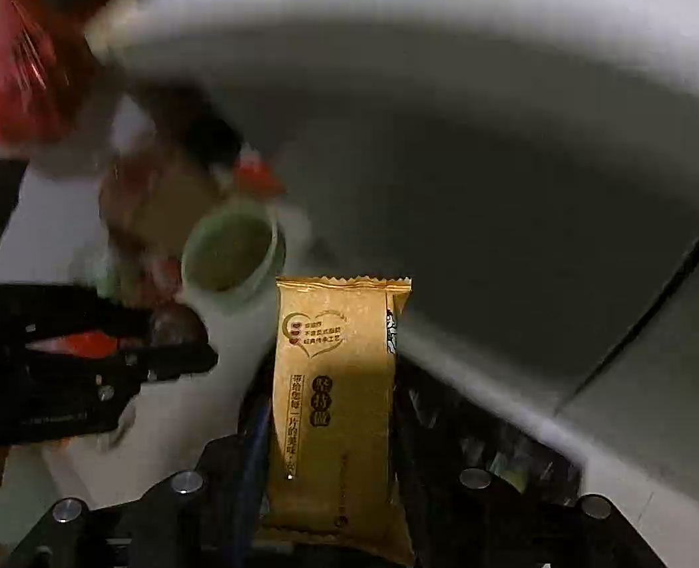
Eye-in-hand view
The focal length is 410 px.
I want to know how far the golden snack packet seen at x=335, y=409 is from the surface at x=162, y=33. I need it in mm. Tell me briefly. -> Looks like 241 mm.
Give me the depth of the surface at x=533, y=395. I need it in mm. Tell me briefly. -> It's roughly 634 mm from the lens.
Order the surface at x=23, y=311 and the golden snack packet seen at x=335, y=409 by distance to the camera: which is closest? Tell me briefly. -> Looks like the golden snack packet seen at x=335, y=409.
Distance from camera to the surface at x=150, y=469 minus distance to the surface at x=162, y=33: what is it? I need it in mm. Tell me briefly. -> My estimate is 749 mm.
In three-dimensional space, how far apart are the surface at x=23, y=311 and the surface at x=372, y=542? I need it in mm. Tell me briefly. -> Estimated: 197 mm.
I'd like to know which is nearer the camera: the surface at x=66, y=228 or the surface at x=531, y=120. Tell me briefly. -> Pretty sure it's the surface at x=531, y=120.
